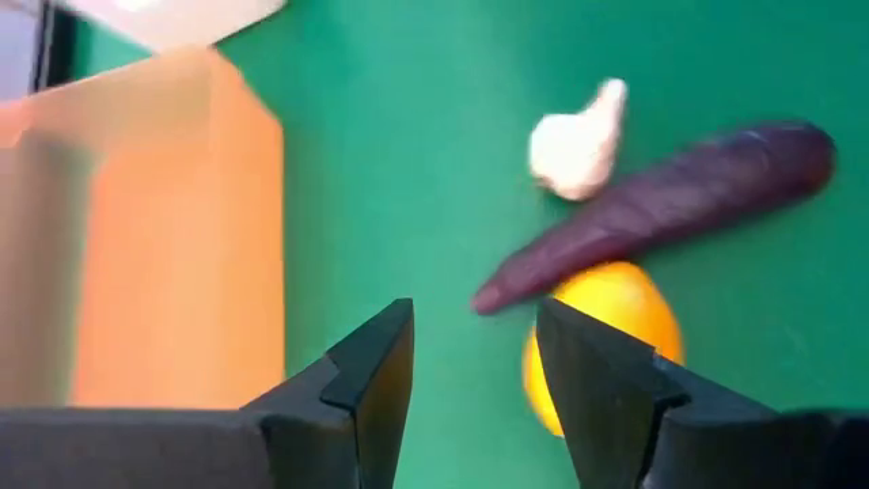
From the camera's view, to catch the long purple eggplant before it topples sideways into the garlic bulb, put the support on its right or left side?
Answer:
left
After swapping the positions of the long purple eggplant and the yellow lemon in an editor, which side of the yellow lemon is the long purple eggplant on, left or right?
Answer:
left
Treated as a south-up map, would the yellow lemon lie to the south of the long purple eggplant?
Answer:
no
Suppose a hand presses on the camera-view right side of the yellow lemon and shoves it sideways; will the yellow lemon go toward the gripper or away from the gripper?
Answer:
toward the gripper
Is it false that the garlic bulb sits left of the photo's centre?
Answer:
yes
